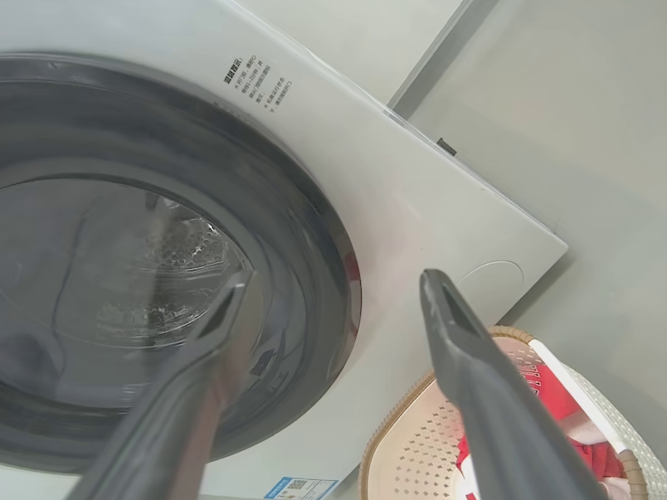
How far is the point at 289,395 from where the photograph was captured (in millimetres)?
480

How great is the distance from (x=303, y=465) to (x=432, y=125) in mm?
776

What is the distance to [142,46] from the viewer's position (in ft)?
1.016

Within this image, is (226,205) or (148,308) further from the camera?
(148,308)

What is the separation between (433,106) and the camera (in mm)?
1006

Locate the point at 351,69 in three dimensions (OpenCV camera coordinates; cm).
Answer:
(4.0, -39.8, 92.3)

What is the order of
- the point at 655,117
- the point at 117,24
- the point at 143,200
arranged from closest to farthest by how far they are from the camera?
the point at 117,24 < the point at 143,200 < the point at 655,117

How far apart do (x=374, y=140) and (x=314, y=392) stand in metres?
0.294

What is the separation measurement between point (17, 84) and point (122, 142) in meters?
0.071

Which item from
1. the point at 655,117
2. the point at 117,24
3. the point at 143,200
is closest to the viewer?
the point at 117,24

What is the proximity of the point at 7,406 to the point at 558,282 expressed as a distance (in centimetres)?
67.8

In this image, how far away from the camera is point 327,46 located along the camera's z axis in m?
0.887

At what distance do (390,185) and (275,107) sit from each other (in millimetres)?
131

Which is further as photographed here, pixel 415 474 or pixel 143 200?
pixel 415 474

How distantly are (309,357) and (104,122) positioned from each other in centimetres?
29.9

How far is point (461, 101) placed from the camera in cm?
90.9

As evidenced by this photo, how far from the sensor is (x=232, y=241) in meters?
0.400

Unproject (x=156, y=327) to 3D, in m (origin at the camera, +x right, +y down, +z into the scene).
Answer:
(-0.207, 0.092, 0.484)

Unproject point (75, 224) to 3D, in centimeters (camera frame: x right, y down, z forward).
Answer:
(-24.3, -2.4, 39.8)

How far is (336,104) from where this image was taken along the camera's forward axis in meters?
0.360

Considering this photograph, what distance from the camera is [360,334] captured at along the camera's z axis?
0.496 m

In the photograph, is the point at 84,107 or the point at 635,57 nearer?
the point at 84,107

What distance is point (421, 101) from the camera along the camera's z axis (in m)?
1.065
